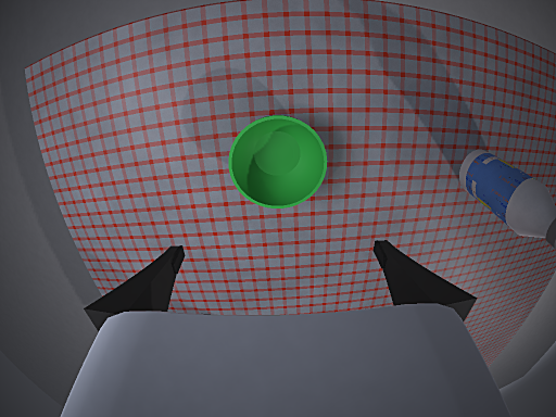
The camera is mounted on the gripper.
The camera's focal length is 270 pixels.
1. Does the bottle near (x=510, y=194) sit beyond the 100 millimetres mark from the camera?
Yes
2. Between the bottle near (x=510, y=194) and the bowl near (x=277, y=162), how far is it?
About 250 millimetres
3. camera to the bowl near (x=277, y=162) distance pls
About 283 millimetres
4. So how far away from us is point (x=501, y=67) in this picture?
About 227 millimetres
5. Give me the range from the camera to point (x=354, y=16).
About 215 millimetres
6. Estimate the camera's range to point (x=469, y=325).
About 462 millimetres
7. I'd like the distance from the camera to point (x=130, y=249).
About 339 millimetres
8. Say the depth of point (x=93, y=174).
About 285 millimetres
